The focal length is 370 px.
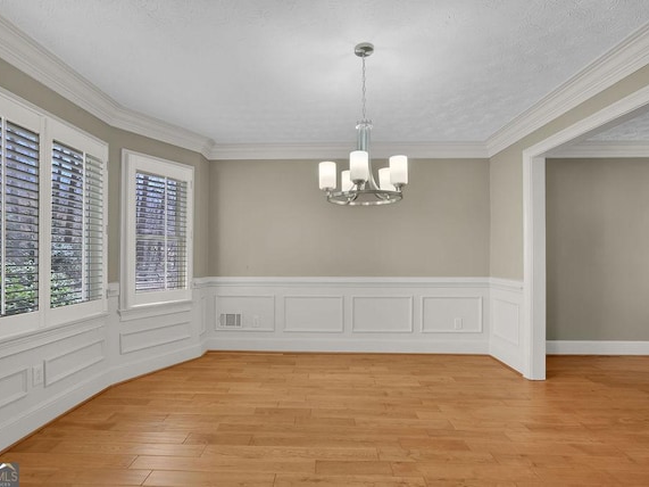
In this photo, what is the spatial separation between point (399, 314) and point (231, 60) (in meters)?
3.73

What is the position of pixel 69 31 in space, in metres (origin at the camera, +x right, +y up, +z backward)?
(-1.73, 1.44, -2.46)

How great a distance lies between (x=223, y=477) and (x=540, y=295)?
3662 millimetres

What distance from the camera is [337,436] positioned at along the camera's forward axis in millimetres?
2775

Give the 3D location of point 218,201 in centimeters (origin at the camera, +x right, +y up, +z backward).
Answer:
(-149, 58, -518)

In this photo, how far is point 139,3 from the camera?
219 cm

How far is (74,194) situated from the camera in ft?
10.6

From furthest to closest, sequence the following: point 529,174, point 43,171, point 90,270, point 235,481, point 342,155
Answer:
point 342,155, point 529,174, point 90,270, point 43,171, point 235,481

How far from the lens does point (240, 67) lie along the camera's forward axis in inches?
117

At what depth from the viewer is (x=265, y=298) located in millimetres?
5139

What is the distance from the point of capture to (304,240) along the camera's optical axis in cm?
517

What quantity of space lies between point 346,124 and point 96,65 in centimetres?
250

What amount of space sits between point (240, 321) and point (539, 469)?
3725 millimetres

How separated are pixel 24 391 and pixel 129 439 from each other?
0.85 metres

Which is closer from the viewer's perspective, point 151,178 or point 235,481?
point 235,481

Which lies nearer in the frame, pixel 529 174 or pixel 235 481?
pixel 235 481

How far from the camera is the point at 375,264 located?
17.0 ft

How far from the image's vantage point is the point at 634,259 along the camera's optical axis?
5.16 meters

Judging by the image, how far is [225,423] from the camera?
295 cm

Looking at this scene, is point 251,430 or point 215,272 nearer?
point 251,430

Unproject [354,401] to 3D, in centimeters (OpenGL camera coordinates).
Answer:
(27, -145, -344)

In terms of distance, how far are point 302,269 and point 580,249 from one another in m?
3.76

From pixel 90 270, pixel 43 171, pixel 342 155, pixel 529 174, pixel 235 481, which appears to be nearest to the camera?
pixel 235 481
